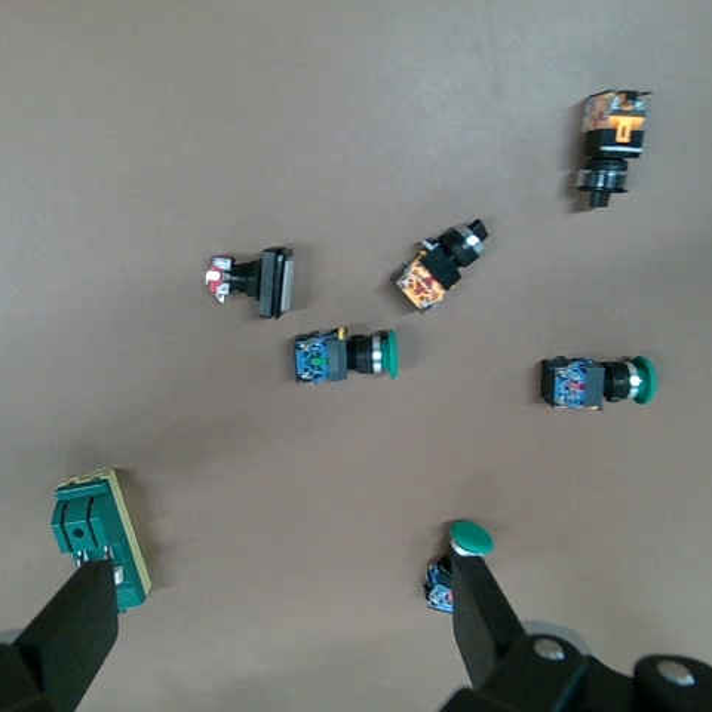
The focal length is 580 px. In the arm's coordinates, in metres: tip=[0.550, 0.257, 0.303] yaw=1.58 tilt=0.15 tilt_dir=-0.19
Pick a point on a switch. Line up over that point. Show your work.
Switch: pixel (100, 534)
Spot straight below the gripper: (314, 342)
Gap right in the picture ≈ -0.172 m
Gap up in the picture ≈ -0.149 m
Picture right, in the arm's axes = (cos(yaw), sin(yaw)) = (cos(1.58), sin(1.58)) = (-0.009, 1.000)
Picture up, in the arm's axes = (-sin(yaw), cos(yaw)) = (-1.000, -0.009)
Move = gap right × picture right + gap up × picture up = -0.172 × (-0.009, 1.000) + (-0.149) × (-1.000, -0.009) = (0.151, -0.171) m
Target = tip + move = (0.550, 0.257) + (0.151, -0.171) = (0.701, 0.086) m
Length of the move = √(0.151² + (-0.171)²) = 0.228 m
Lined up before the move (within 0.02 m)? 0.228 ≥ 0.02, so no
